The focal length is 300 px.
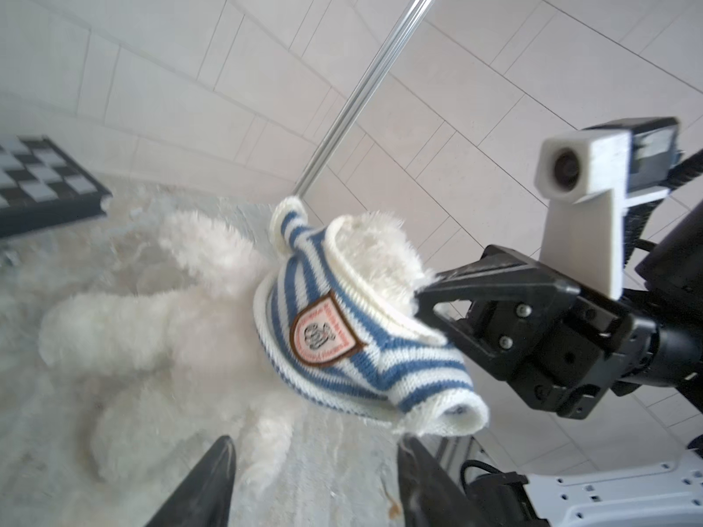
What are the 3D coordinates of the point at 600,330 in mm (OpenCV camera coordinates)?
(130, 34, 173)

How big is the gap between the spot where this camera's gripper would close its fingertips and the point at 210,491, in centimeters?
3.3

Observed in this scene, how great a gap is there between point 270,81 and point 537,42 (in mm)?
547

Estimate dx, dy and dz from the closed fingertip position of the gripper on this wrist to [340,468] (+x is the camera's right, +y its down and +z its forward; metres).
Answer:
(-0.005, 0.222, 0.322)

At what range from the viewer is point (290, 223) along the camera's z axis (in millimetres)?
220

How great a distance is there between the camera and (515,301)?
190 mm

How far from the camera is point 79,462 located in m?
0.23

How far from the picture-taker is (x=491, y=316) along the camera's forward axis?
20.2cm

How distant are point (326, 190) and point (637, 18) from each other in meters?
0.67

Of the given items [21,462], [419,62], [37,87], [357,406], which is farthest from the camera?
[419,62]

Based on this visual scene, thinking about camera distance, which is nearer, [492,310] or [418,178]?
[492,310]

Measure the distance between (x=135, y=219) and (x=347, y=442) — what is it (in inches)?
19.31

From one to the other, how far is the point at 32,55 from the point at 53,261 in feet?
0.88

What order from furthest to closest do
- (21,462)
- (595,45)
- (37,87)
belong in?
(595,45) > (37,87) > (21,462)

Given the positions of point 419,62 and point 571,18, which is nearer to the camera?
point 571,18

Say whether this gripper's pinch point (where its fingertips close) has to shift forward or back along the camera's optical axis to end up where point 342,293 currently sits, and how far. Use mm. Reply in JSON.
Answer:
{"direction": "forward", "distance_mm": 68}

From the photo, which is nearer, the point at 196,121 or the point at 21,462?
the point at 21,462

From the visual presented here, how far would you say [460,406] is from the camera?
156mm

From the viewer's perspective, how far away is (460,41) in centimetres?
73.1

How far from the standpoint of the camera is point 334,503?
370 mm

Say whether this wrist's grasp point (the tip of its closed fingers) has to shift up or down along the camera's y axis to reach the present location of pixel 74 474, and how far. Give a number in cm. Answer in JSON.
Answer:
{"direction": "down", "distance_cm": 11.6}

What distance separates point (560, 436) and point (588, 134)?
0.71 meters

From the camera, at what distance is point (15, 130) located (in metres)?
0.38

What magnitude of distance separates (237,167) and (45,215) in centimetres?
42.8

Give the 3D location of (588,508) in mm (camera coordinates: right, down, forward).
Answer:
(271, 264, 362)

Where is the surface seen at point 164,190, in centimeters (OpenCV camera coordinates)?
(-38.4, -14.0, 56.6)

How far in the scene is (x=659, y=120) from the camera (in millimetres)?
166
